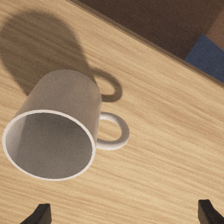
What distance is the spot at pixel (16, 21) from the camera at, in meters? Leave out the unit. 0.284
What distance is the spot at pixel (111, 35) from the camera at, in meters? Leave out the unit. 0.287
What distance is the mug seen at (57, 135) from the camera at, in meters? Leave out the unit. 0.332
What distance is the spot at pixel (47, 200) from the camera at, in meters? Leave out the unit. 0.431
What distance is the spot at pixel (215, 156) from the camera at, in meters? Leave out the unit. 0.374
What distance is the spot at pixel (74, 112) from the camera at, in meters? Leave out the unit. 0.235
